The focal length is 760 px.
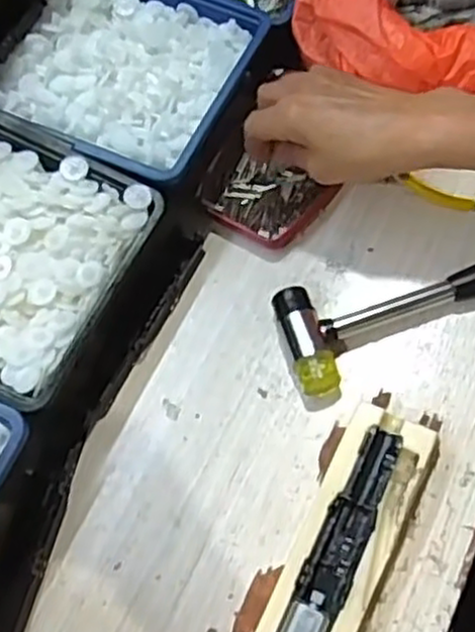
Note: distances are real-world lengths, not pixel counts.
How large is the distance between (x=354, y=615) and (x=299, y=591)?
0.091ft

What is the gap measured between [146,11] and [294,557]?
1.149 feet

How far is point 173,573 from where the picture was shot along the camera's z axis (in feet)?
1.344

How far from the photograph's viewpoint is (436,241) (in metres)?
0.458

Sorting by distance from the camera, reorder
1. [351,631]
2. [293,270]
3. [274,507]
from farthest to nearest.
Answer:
[293,270] → [274,507] → [351,631]

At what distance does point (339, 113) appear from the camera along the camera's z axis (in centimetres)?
39.8

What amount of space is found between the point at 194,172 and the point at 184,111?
0.039m

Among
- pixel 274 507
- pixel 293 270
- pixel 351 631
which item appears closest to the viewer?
pixel 351 631

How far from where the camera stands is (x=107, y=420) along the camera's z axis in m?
0.445

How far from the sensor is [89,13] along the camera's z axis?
48.7cm

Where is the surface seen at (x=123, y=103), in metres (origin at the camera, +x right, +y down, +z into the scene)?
(-0.070, -0.133, 0.470)

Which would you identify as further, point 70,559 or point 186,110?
point 186,110

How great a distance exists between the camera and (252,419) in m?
0.435

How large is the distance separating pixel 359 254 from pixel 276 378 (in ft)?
0.306

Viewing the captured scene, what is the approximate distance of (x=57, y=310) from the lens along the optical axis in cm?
42.3

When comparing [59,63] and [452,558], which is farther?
[59,63]

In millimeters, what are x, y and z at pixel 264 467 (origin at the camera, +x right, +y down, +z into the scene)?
(15, 82, 423)

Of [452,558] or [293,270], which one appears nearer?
[452,558]

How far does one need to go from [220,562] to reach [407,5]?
1.202ft

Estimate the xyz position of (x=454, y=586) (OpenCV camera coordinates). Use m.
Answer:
(0.109, 0.134, 0.384)

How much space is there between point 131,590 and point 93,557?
1.06 inches

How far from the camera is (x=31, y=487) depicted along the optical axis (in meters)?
0.440

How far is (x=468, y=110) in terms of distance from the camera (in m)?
0.378
